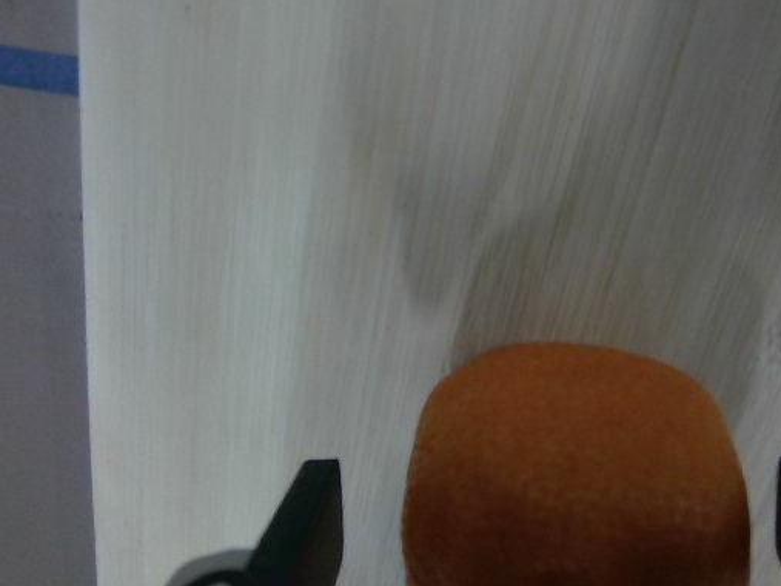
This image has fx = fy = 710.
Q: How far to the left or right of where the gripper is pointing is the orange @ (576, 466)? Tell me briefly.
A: Just about 0.2 cm to the right.
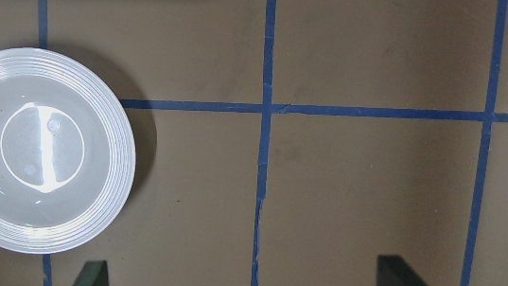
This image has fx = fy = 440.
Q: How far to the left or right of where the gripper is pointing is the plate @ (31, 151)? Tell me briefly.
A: Just about 20.9 cm to the left.
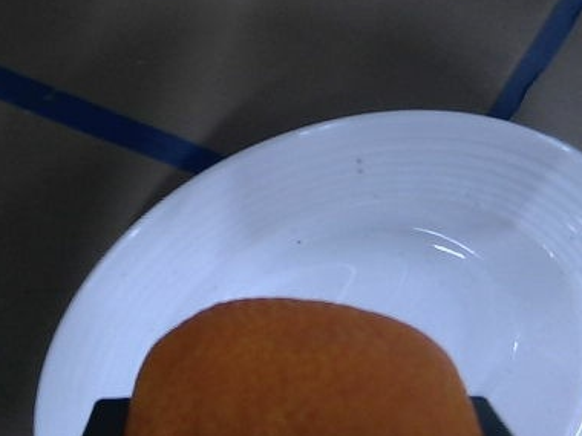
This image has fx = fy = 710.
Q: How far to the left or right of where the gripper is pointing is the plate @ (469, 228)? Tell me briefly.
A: Just about 6.7 cm to the right.
